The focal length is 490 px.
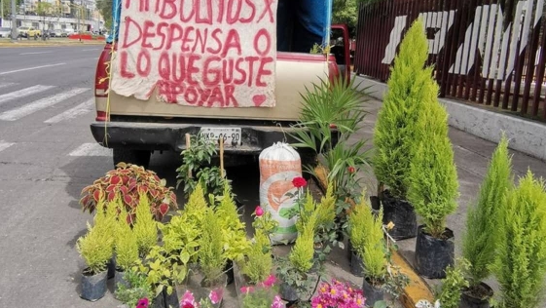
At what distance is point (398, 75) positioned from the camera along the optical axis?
4.03m

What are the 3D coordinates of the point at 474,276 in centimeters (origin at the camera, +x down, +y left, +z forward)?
(75, -124, 304)

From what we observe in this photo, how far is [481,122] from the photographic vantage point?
27.9 ft

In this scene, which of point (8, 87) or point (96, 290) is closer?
point (96, 290)

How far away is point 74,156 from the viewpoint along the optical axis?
6855 mm

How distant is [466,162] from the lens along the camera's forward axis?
269 inches

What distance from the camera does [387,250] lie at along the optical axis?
3145mm

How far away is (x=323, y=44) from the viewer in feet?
18.9

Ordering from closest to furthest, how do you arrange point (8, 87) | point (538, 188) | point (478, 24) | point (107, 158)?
point (538, 188) → point (107, 158) → point (478, 24) → point (8, 87)

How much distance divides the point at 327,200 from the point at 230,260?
0.82 meters

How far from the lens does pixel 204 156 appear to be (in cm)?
415

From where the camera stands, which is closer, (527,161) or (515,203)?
(515,203)

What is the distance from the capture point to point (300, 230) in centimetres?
334

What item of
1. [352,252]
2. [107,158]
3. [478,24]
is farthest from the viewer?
[478,24]

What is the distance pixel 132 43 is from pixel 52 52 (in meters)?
32.1

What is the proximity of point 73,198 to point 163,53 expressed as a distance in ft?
6.37

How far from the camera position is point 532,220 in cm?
245

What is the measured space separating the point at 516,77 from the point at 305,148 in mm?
4937

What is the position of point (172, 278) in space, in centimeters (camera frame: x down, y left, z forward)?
(76, 61, 301)

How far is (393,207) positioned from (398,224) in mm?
160

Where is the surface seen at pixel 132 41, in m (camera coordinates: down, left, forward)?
(-0.99, 1.23, 4.35)

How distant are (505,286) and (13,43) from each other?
46.9m

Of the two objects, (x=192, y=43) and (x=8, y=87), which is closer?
(x=192, y=43)
